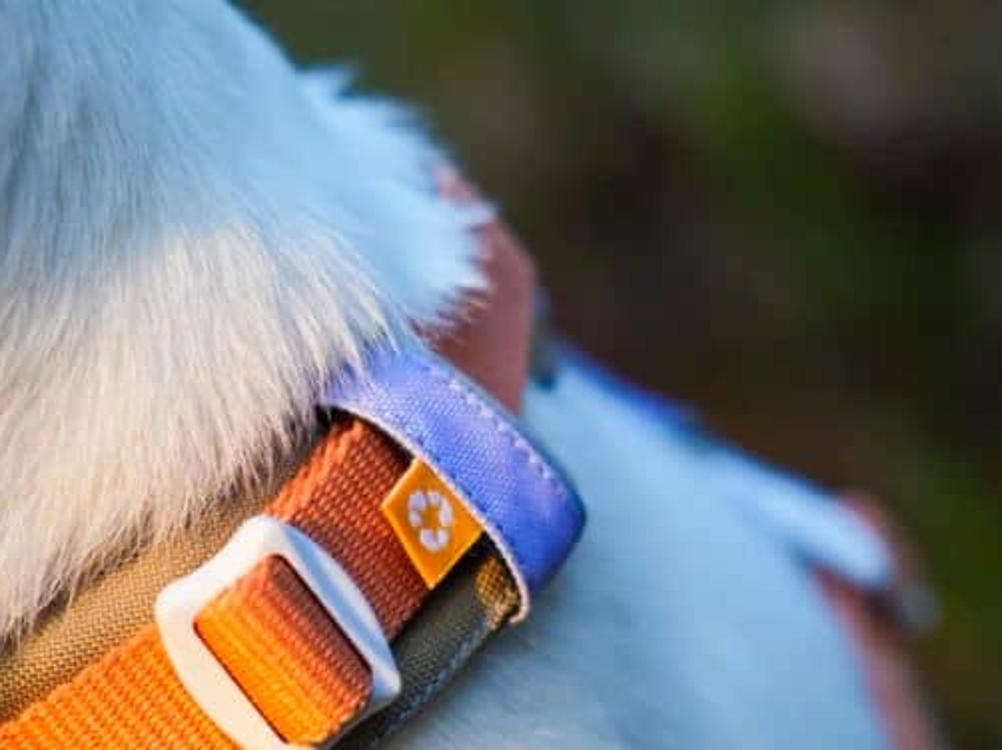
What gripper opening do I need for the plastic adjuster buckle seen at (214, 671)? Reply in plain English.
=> Close to 2.6 centimeters.
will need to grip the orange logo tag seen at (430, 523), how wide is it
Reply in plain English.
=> Looks like 1.0 centimeters.
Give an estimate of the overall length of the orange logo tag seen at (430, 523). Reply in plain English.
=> 1.5 centimeters.
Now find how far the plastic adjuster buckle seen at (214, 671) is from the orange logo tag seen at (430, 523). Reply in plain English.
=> Around 3.9 centimeters.
